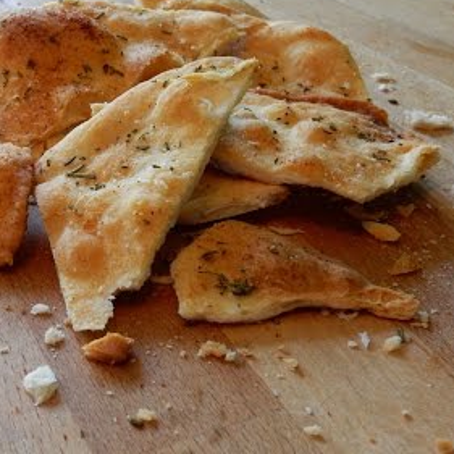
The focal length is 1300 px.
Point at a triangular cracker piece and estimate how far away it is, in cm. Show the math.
Pixel: (130, 181)
Edges: (62, 288), (210, 58)
Size in the image = √((210 - 62)² + (288 - 58)²) = 274 px
Real size ≈ 11.3 cm
Depth = focal length × real size / size in the image = 1300 × 11.3 / 274 = 53.6 cm
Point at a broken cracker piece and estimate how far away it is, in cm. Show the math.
Pixel: (269, 278)
Edges: (172, 265), (417, 301)
Size in the image = √((417 - 172)² + (301 - 265)²) = 248 px
Real size ≈ 9.7 cm
Depth = focal length × real size / size in the image = 1300 × 9.7 / 248 = 50.8 cm
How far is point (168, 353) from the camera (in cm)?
49.1
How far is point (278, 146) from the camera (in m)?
0.562
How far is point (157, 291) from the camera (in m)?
0.519
